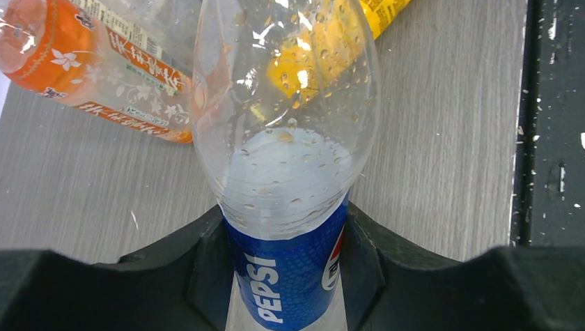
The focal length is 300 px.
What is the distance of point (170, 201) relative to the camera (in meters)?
0.341

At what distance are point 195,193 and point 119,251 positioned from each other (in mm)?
123

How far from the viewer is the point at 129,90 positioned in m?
0.235

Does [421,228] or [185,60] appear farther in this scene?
[185,60]

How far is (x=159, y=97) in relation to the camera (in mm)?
264

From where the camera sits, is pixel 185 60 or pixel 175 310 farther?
pixel 185 60

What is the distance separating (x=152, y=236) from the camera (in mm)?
341

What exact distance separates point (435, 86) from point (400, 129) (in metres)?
0.049

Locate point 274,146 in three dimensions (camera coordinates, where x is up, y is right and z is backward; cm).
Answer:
(0.5, -0.5, -7.8)

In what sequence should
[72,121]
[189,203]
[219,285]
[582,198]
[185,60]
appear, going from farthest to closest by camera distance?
[72,121] → [189,203] → [185,60] → [582,198] → [219,285]

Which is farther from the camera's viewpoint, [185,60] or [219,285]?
[185,60]

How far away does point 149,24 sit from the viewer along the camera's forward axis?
0.821ft

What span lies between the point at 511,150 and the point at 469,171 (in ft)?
0.115

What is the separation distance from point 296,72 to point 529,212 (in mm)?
243

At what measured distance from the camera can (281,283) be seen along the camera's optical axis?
110 mm

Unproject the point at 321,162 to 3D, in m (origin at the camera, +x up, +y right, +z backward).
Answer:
(0.001, 0.008, -0.081)

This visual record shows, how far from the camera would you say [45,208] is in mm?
409

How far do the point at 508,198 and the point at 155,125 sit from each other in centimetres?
30.2

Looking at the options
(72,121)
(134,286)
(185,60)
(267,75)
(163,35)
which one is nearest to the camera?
(134,286)

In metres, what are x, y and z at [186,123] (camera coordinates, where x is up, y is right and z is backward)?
(0.042, -0.105, -0.299)

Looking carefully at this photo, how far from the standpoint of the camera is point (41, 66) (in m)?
0.181

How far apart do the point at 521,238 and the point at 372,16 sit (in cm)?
20.8

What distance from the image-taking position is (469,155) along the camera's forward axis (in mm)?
247
